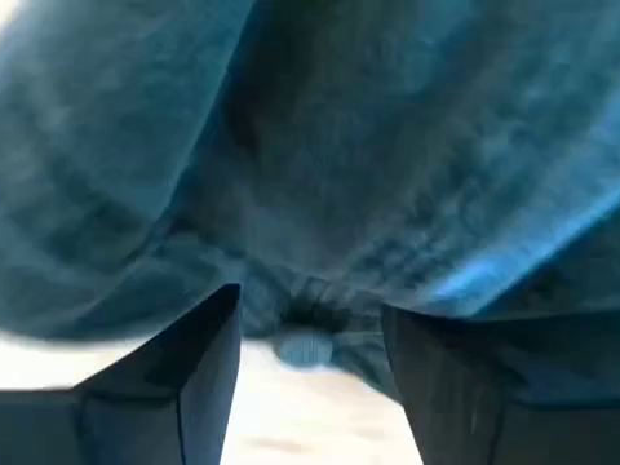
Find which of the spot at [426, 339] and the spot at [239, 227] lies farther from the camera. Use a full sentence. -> In terms of distance to the camera, between the spot at [426, 339] and the spot at [239, 227] the larger belongs to the spot at [239, 227].
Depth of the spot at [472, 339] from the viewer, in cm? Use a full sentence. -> The spot at [472, 339] appears at a camera distance of 7.6cm.
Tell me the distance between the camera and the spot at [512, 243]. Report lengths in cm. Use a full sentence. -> Seen from the camera, the spot at [512, 243] lies at a depth of 9.1cm.
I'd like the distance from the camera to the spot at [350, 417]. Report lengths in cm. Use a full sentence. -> The depth of the spot at [350, 417] is 14.3cm.
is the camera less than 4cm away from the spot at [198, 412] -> No
